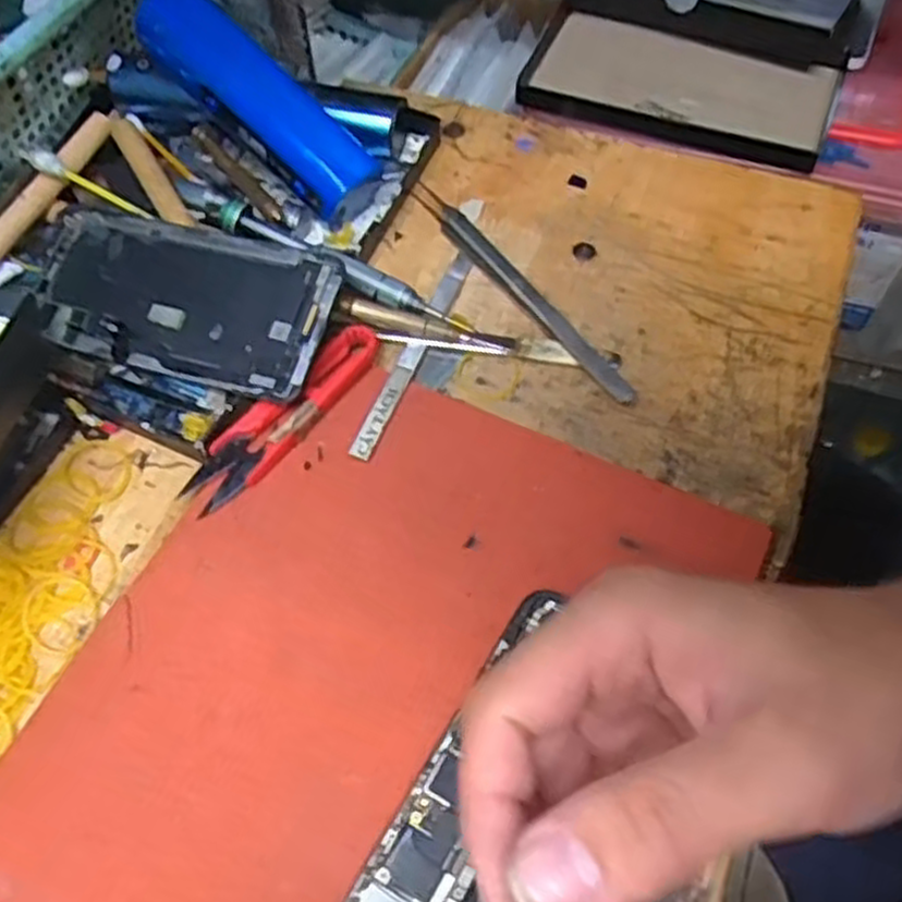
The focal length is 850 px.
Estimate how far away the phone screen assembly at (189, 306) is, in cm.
36.0
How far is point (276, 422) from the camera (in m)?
0.339
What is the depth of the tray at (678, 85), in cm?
50.4
